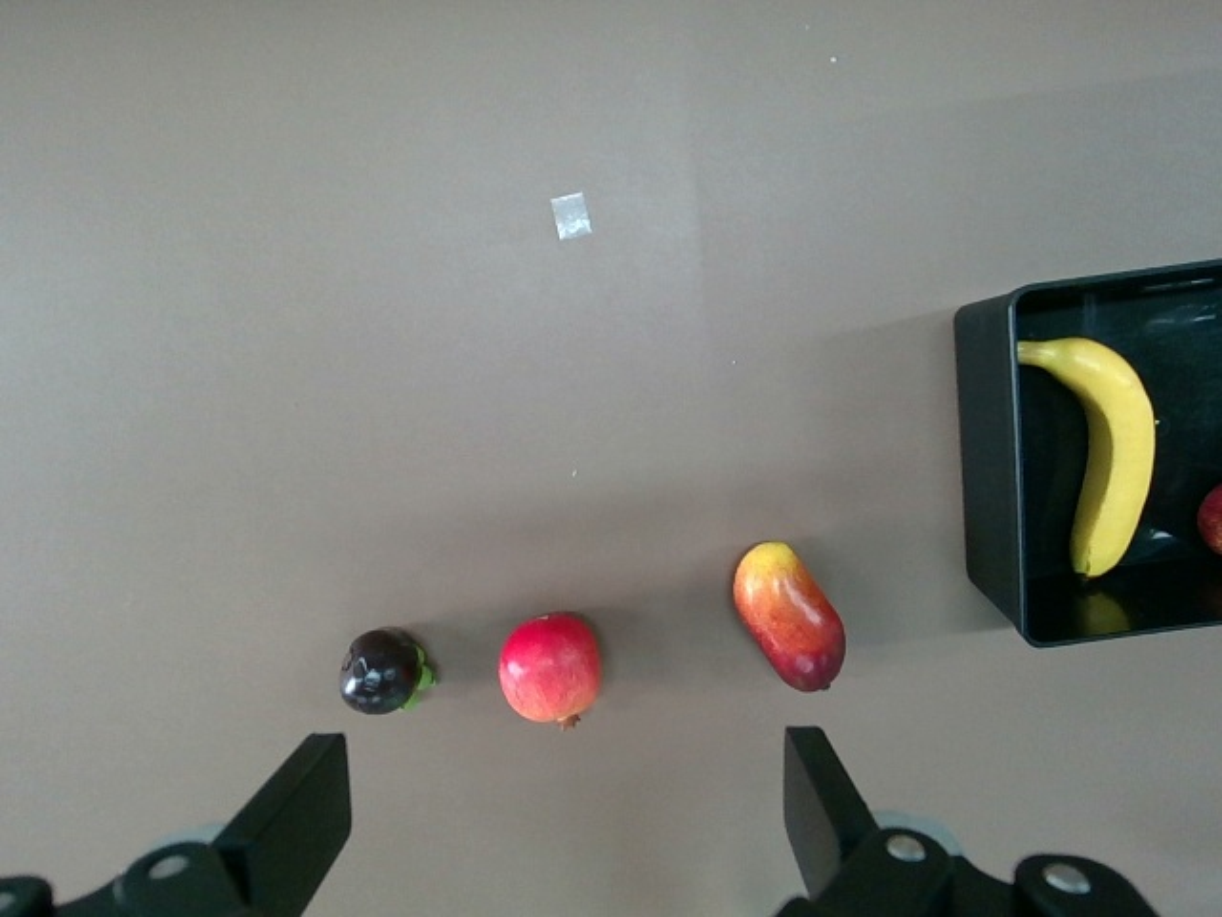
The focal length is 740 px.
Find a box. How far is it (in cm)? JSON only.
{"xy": [1156, 316], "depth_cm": 55.6}
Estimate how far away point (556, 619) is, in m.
0.565
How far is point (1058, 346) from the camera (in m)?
0.535
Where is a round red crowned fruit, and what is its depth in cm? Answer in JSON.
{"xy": [548, 654], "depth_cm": 53.6}
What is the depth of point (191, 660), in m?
0.598
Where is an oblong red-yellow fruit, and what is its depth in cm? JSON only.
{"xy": [787, 612], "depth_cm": 54.3}
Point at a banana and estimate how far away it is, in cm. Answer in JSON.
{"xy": [1089, 367], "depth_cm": 52.9}
